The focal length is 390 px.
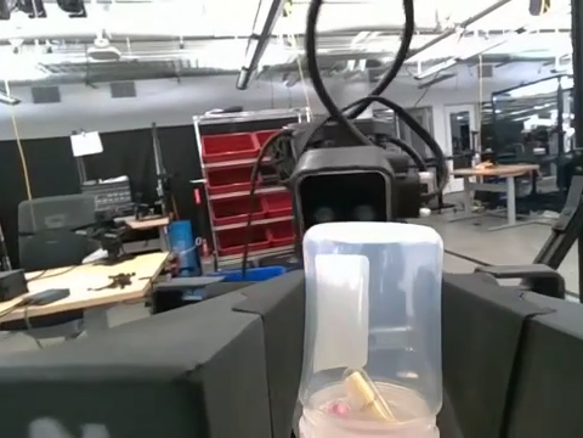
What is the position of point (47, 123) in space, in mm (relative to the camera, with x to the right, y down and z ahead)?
(-2467, -973, 4262)

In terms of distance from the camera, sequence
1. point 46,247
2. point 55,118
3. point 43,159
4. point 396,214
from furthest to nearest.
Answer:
point 55,118
point 43,159
point 46,247
point 396,214

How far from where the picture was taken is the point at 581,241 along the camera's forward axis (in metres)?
0.47

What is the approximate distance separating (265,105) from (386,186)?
462.5 cm

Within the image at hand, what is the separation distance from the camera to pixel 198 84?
455.5 centimetres

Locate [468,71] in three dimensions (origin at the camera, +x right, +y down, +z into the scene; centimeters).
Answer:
(221.9, -185.3, 472.7)

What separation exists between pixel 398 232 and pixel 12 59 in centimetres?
523.4

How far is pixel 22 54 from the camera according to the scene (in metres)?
4.21

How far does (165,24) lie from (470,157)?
3.78 metres

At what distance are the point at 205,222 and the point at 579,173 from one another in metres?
3.54

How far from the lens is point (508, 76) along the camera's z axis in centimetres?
465.2

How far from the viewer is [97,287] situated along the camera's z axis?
5.011 feet

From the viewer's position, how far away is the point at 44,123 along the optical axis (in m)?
4.26

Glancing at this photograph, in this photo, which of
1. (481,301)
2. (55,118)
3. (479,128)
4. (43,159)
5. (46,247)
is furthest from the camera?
(479,128)

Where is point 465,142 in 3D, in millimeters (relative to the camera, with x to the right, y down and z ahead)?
(2210, -962, 4781)

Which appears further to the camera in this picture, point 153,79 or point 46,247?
point 153,79

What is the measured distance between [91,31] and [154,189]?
172.8cm

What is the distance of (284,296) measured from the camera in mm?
77

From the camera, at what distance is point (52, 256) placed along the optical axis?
2.17 m

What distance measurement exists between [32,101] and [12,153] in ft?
3.00

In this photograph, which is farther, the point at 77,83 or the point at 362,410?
the point at 77,83

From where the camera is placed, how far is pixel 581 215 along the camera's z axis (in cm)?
45.8
